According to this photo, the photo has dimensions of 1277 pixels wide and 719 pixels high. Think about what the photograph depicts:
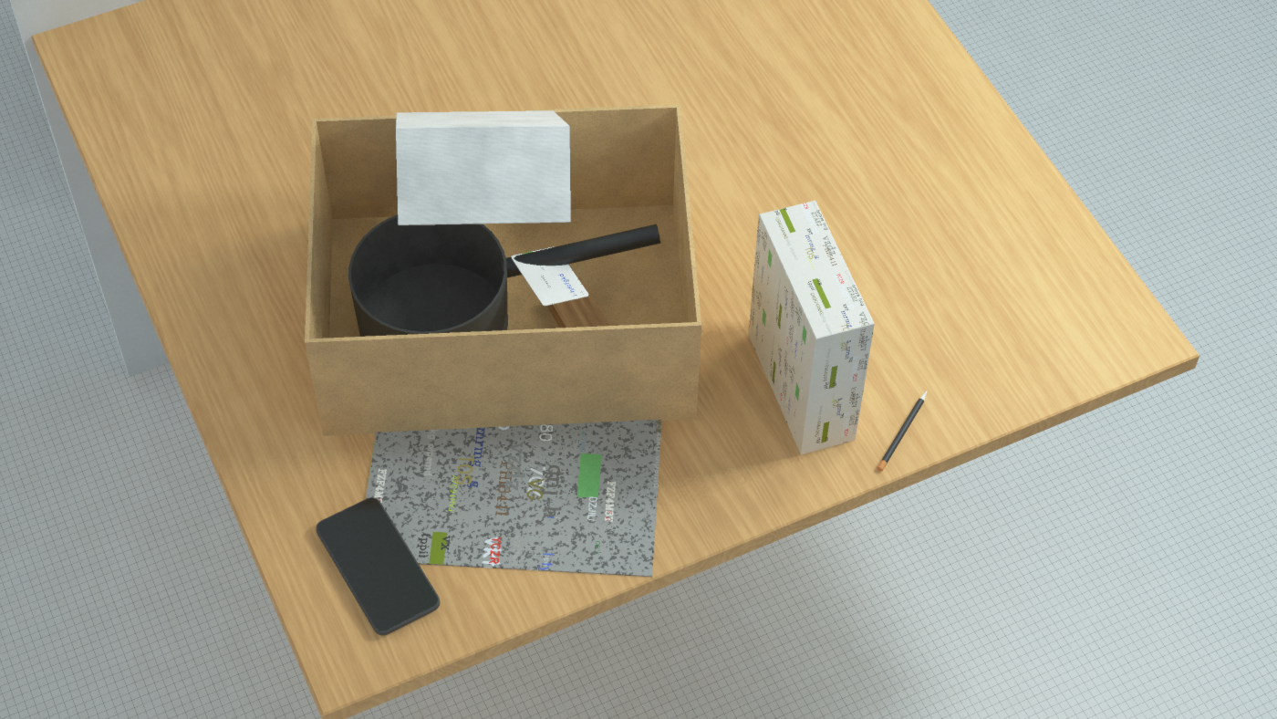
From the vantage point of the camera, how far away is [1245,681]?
296.4cm

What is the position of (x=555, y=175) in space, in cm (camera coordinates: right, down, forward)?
(-8.2, -18.2, 214.8)

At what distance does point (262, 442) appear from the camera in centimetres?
231.3

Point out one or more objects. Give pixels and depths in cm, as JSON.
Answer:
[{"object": "pot", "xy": [452, 275], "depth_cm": 243.7}]

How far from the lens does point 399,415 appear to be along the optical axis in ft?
7.53

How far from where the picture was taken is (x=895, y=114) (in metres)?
2.59

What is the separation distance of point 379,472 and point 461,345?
0.19 meters

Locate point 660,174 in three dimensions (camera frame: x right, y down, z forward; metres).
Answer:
(0.025, -0.209, 2.459)

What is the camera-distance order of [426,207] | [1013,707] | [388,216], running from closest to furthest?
[426,207]
[388,216]
[1013,707]

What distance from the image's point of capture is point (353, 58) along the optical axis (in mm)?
2637

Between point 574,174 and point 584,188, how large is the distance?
27 millimetres

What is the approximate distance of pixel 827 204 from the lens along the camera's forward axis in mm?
2511

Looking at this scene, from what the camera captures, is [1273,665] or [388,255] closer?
[388,255]

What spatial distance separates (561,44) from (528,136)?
1.778 ft

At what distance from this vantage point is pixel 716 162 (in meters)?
2.55

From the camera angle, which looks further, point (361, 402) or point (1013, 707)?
point (1013, 707)

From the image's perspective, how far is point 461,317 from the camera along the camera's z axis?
2.40 meters

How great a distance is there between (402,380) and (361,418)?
8.1 centimetres
